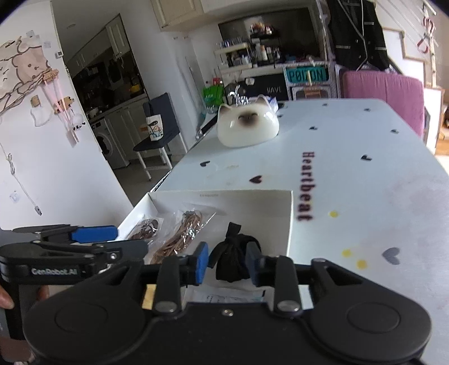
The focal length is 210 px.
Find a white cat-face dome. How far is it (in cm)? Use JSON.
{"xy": [244, 126], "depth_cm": 52.4}
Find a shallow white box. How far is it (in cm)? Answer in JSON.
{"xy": [264, 213], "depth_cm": 32.8}
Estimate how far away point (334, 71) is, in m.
1.325
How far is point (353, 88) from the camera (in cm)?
123.5
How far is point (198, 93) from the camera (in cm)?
217.1
